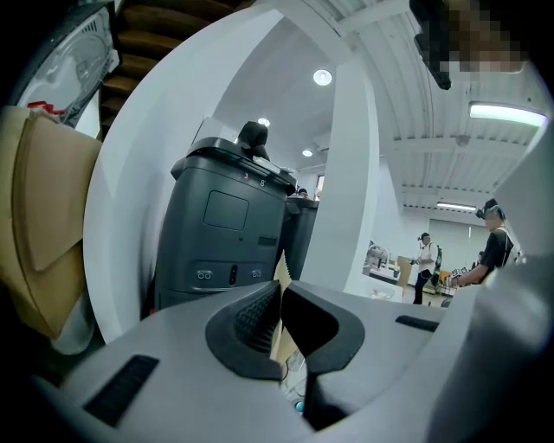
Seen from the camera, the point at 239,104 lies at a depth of 4.2 m.
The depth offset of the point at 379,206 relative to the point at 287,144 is -1.5 m.
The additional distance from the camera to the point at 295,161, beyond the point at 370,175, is 6.7 m.
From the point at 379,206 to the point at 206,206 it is 6.1 m.
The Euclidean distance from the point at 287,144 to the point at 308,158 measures 1.5 m.
